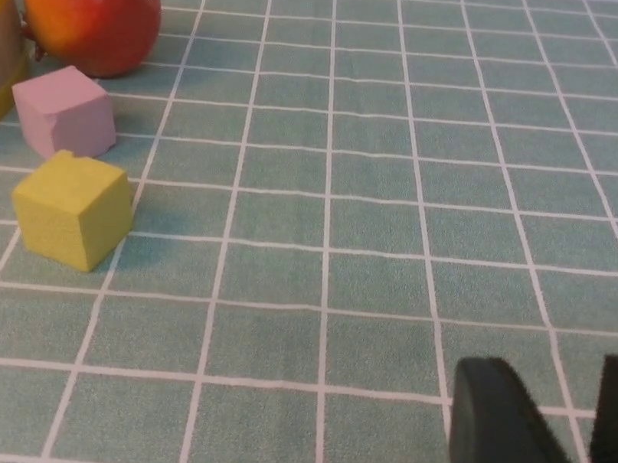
Distance of the point at column 590, row 123 from camera < 300 mm? (yes/no) No.
Which one is deeper in the image, the yellow foam-like cube @ column 73, row 210 or the shiny red-orange fruit @ column 92, row 11? Tell me briefly. the shiny red-orange fruit
what is distance of the point at column 381, row 417 to the camera
Tell me briefly. I'd estimate 263 mm.
